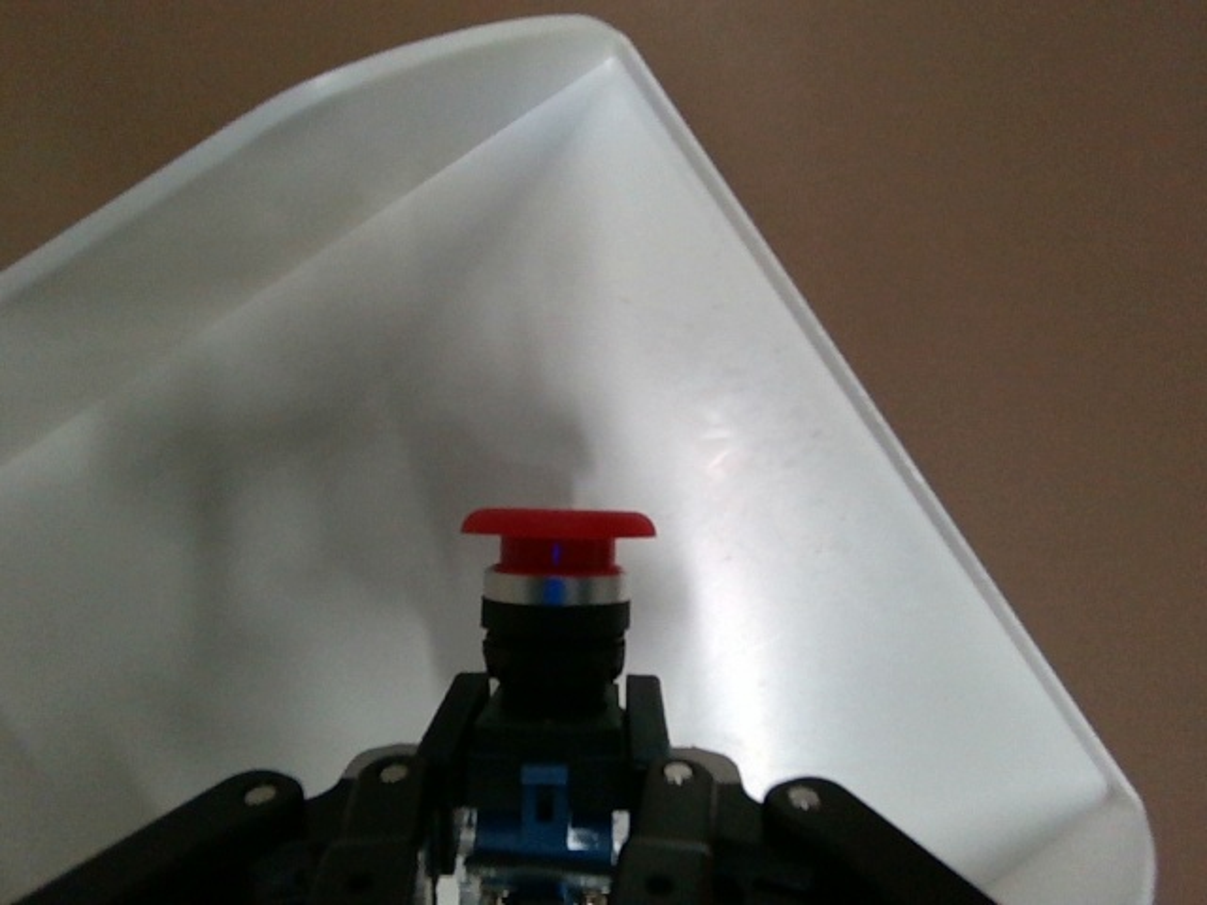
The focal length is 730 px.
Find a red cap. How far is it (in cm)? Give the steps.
Pixel: (547, 542)
Edge pixels: (557, 573), (559, 509)
Size in the image = √((559 - 557)² + (573 - 509)²) = 64 px
Physical size ≈ 1.2 cm
Depth = focal length × physical size / size in the image = 730 × 1.2 / 64 = 13.7 cm
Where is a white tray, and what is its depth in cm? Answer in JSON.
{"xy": [459, 278], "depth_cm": 19.7}
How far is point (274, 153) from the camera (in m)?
0.15
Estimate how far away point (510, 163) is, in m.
0.20
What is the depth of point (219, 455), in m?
0.20
